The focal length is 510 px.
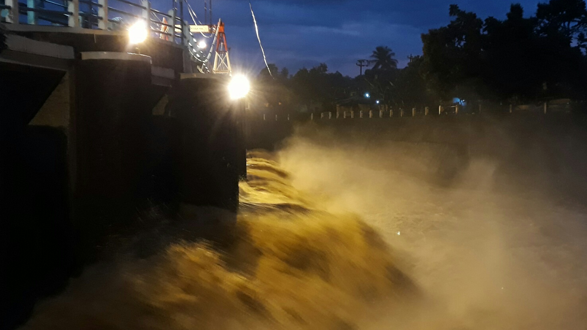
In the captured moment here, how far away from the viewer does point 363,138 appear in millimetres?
30666

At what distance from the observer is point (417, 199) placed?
2184 cm

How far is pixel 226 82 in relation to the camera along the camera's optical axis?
10819 mm

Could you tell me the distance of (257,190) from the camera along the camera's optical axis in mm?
15775

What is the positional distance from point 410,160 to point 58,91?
21.6 m

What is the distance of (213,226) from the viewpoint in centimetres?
971

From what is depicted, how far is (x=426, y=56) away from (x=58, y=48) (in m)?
30.2

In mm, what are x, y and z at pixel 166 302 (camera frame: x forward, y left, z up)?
(7003, 1709, -1854)

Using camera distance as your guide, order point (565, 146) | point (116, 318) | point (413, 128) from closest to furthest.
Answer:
point (116, 318) < point (565, 146) < point (413, 128)

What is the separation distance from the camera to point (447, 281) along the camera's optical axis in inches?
486

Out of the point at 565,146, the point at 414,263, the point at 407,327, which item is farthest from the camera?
the point at 565,146

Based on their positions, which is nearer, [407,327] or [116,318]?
[116,318]

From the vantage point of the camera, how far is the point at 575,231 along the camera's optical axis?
16.8 meters

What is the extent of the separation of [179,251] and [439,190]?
17.5 m

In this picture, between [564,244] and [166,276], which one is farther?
[564,244]

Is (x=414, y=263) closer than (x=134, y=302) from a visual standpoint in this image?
No

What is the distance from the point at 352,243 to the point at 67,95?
7381 millimetres

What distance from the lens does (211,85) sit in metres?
10.6

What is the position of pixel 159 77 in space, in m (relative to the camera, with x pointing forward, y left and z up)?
(10.38, 2.69, 1.77)

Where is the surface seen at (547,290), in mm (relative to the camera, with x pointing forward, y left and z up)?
(11741, -5931, -2935)

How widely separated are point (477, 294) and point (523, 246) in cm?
494

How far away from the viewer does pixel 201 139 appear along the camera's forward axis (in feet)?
34.3

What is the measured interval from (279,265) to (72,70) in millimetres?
4680
